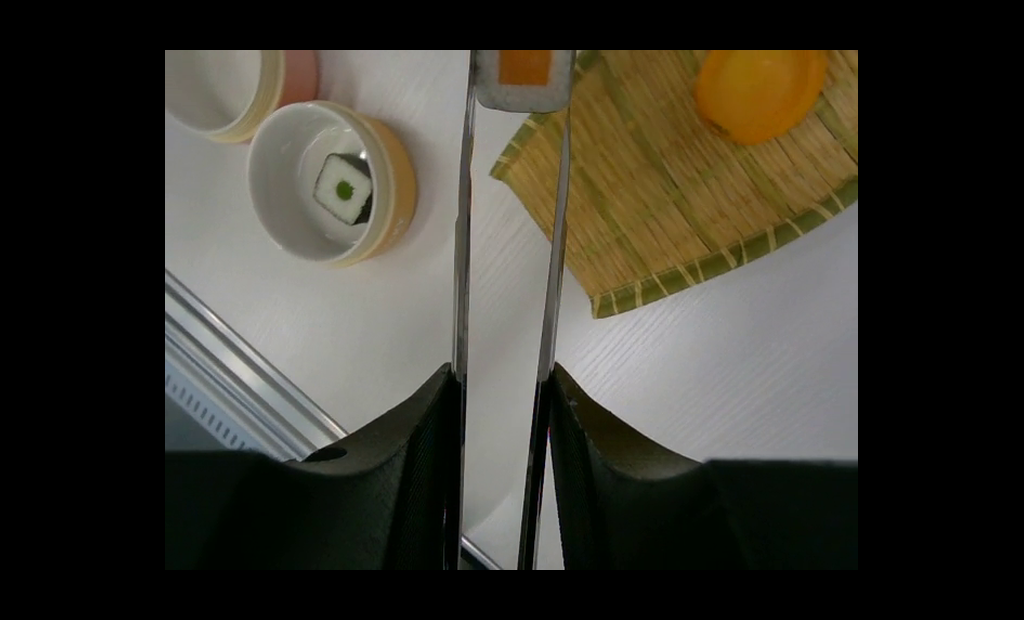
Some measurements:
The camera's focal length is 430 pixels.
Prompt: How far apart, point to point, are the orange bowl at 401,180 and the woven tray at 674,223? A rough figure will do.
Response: ~191 mm

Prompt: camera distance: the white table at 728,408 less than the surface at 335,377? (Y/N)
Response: Y

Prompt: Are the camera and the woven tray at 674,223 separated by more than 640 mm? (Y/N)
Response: N

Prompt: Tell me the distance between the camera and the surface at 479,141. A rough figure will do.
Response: ~312 mm

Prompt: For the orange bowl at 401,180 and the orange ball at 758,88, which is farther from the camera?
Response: the orange bowl

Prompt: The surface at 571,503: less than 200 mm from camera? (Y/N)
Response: Y

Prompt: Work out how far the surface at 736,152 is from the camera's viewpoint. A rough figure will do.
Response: ~265 mm

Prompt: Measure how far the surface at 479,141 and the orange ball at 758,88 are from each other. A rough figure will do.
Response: ~179 mm

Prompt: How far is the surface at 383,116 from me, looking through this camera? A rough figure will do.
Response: ~325 mm

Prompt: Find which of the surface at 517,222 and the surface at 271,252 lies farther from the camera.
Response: the surface at 271,252

